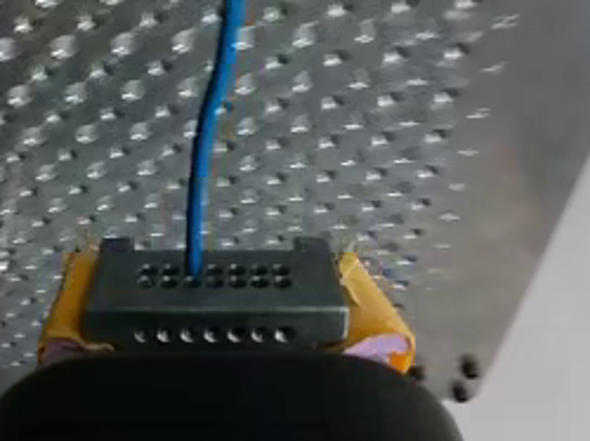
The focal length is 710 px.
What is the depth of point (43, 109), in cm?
25.4
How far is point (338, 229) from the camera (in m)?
0.307
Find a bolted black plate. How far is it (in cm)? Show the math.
Location: (263, 303)
Opposite edges: (88, 294), (343, 294)
Size in the image = 343 - 88 = 255 px
Physical size ≈ 4.0 cm
Distance = focal length · physical size / size in the image = 710 · 4.0 / 255 = 11.1 cm
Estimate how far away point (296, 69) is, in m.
0.242
